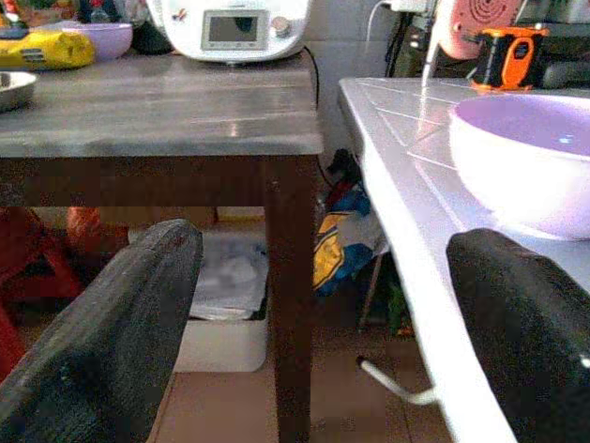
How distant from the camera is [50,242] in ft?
2.751

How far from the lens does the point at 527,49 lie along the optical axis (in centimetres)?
54.5

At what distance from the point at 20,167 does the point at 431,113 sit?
0.468 metres

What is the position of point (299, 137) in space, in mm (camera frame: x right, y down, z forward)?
(4, -84, 377)

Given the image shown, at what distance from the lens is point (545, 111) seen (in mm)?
275

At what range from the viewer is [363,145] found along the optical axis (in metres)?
0.404

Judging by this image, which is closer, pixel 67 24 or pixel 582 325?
pixel 582 325

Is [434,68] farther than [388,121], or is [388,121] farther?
[434,68]

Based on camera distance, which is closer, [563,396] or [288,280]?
[563,396]

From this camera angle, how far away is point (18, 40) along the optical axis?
0.645 m

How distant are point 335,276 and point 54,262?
0.641m

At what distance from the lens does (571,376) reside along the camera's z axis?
59 mm

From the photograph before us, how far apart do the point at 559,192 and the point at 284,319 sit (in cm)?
41.0

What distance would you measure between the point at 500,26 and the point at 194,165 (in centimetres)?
53.9

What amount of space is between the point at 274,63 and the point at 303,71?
0.094m

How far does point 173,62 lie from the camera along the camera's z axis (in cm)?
76.4

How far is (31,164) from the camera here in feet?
1.273

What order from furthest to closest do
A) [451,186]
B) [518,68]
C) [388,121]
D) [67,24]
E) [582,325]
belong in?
[67,24], [518,68], [388,121], [451,186], [582,325]

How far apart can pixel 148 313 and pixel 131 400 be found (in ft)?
0.048

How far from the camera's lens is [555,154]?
17.9 centimetres

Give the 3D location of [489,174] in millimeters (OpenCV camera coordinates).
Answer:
(113, -28, 218)

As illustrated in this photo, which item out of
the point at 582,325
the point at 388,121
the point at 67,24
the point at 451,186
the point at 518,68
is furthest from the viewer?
the point at 67,24

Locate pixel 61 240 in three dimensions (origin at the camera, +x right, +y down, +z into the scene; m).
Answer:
(-0.606, 0.050, 0.973)
